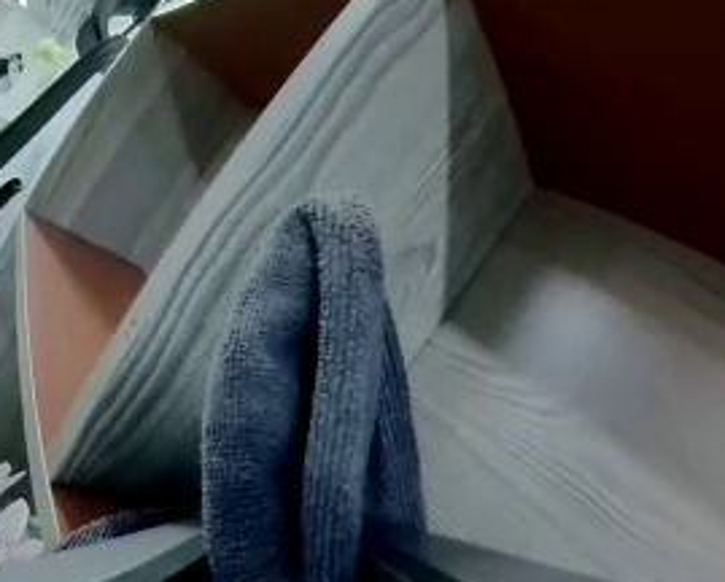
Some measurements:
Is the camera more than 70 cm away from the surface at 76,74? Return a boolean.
False
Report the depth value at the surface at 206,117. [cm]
36.9
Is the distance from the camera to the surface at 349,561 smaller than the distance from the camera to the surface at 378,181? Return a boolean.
True
